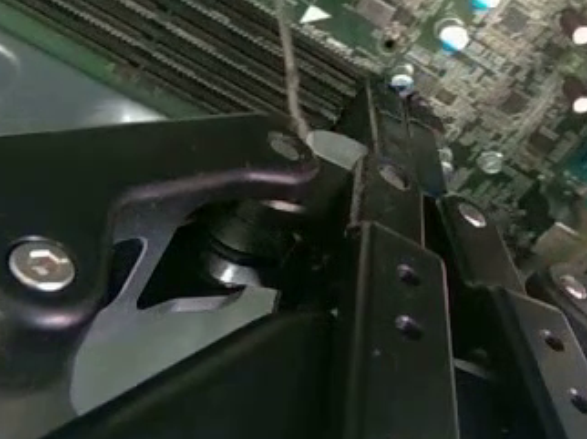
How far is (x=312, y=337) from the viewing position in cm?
8.5

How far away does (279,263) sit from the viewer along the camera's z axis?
11.3cm

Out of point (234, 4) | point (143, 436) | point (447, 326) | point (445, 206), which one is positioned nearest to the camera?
point (143, 436)

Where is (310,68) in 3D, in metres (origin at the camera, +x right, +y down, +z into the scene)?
(0.005, -0.045, 0.214)

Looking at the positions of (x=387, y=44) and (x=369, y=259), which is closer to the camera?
(x=369, y=259)

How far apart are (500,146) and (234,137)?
0.142 metres

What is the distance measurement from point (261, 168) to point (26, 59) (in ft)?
0.458

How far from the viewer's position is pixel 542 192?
0.226 meters

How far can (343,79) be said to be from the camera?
21.4 cm

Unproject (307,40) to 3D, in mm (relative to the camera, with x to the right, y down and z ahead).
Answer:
(4, -53, 210)

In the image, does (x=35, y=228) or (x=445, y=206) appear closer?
(x=35, y=228)

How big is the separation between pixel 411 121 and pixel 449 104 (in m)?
0.075

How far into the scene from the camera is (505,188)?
0.234 metres

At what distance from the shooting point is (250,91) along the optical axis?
0.221 meters

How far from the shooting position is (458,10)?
201 millimetres

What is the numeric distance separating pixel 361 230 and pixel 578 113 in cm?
14.7

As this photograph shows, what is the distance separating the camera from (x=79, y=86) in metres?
0.219

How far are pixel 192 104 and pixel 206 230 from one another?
0.124 m

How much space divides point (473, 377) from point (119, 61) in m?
0.163

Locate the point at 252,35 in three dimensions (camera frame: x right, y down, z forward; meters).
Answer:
(-0.012, -0.054, 0.211)

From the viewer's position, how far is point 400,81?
0.206 metres

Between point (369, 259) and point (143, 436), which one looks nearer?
point (143, 436)

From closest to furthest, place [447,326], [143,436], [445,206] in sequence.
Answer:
[143,436] < [447,326] < [445,206]
